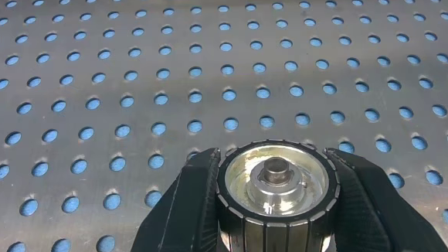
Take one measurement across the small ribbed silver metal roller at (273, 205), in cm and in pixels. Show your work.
True span ≈ 3.0 cm
Opposite edges: (217, 205), (335, 205)
Span in pixels = 335 - 217 = 118 px
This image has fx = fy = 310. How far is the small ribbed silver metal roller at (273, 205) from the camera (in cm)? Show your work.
Depth = focal length · true span / span in pixels = 310 · 3.0 / 118 = 7.9 cm
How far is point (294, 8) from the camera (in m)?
0.200
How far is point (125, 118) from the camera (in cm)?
15.2
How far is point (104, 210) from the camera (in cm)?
12.6
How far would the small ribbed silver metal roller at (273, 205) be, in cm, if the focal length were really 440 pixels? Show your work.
Depth = focal length · true span / span in pixels = 440 · 3.0 / 118 = 11.2 cm
